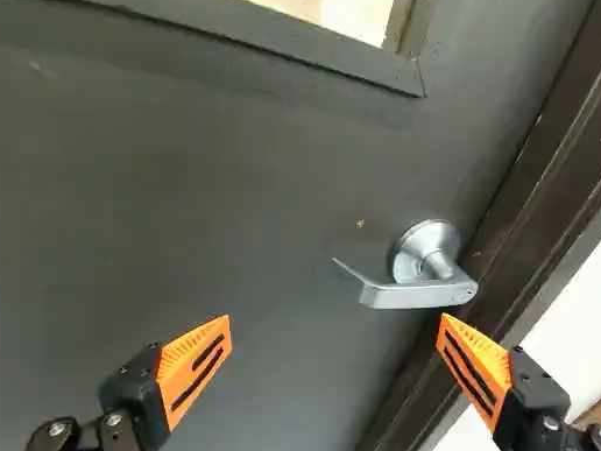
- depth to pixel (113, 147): 19 cm.
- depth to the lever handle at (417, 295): 23 cm.
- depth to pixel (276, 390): 34 cm.
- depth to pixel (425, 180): 26 cm.
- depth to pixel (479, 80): 23 cm.
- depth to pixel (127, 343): 26 cm.
